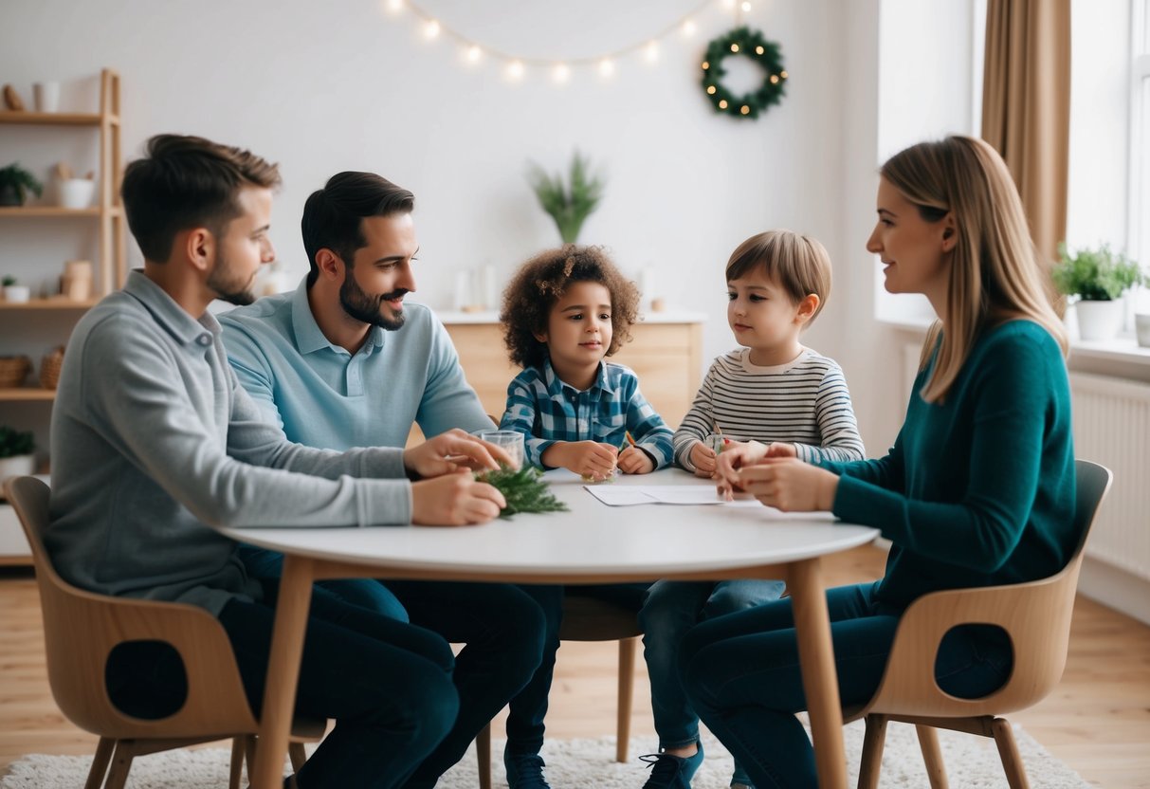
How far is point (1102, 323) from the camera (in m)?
3.568
